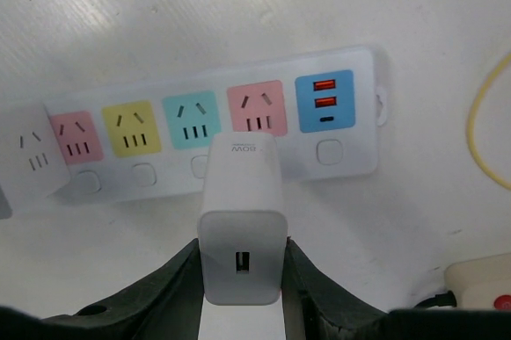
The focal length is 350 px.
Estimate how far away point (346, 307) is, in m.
0.075
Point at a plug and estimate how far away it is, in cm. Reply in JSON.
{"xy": [242, 194], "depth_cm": 12.3}
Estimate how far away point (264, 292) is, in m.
0.142
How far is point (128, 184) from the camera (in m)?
0.241
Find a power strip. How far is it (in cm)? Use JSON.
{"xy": [354, 160], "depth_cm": 22.3}
